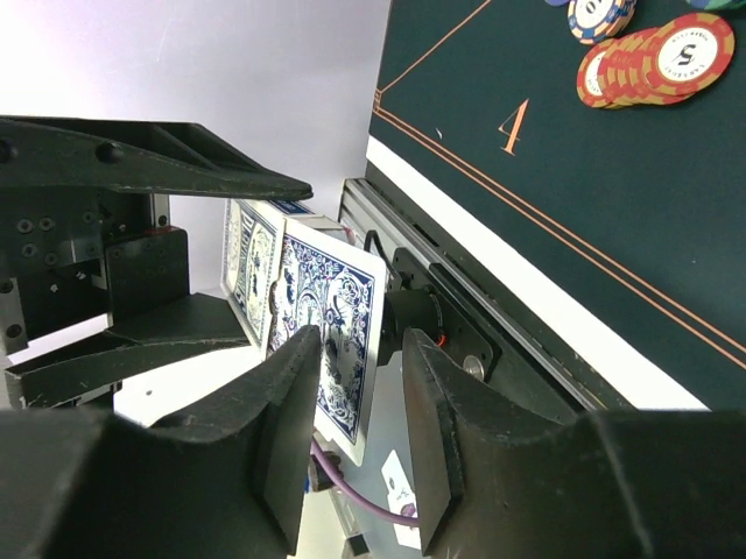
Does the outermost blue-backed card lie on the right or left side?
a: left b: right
a

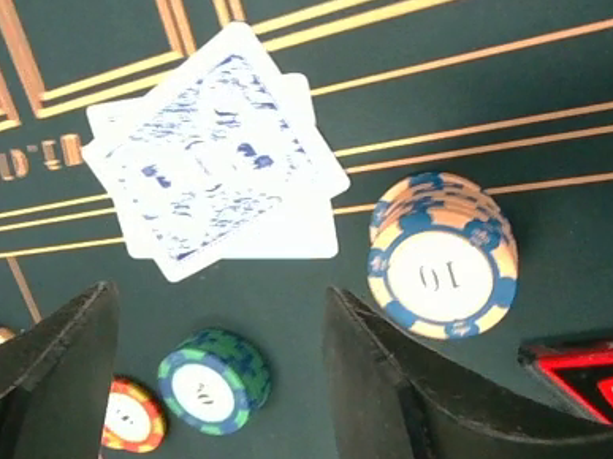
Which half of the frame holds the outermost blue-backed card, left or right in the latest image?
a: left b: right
a

